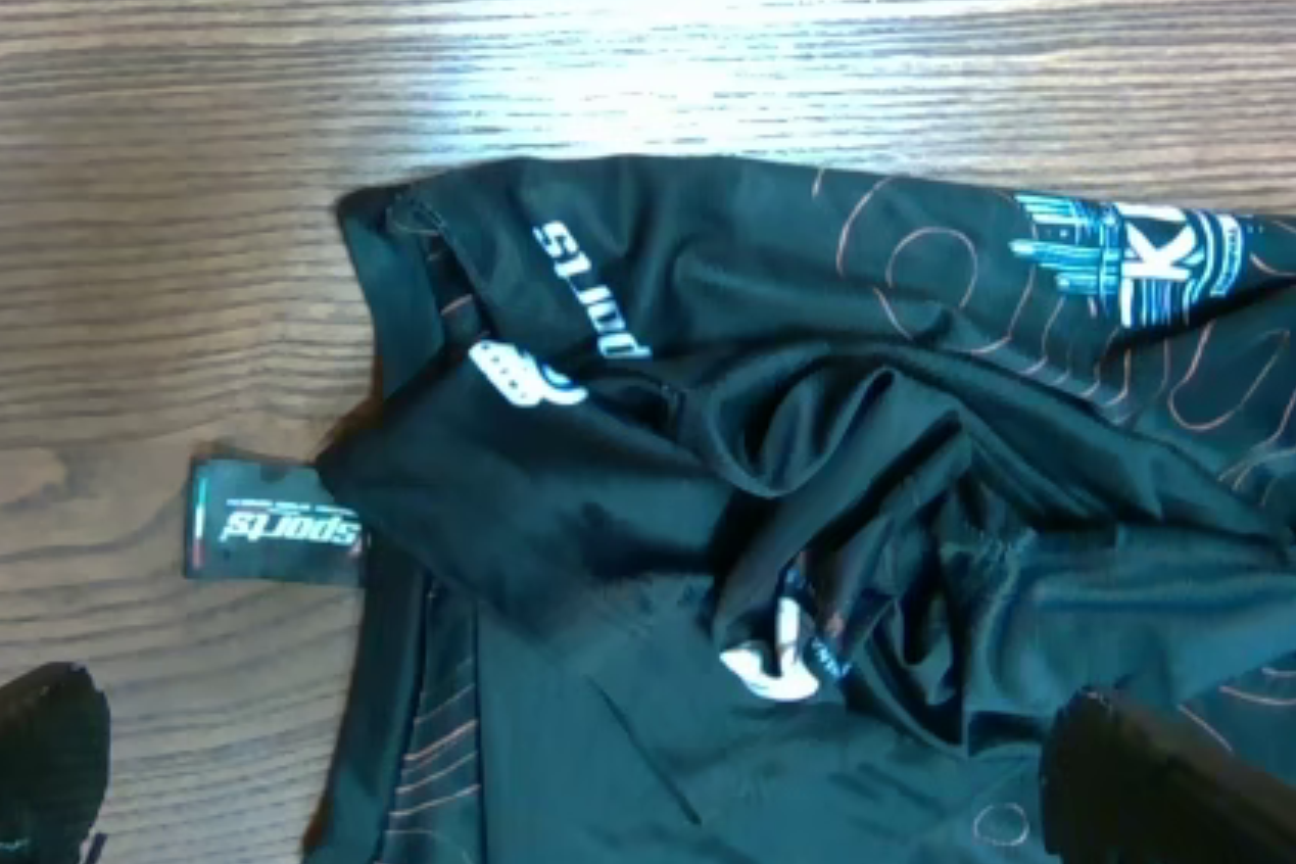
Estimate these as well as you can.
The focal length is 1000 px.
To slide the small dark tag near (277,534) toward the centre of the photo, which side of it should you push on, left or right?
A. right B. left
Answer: B
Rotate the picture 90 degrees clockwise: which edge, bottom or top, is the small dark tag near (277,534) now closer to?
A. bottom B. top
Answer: B
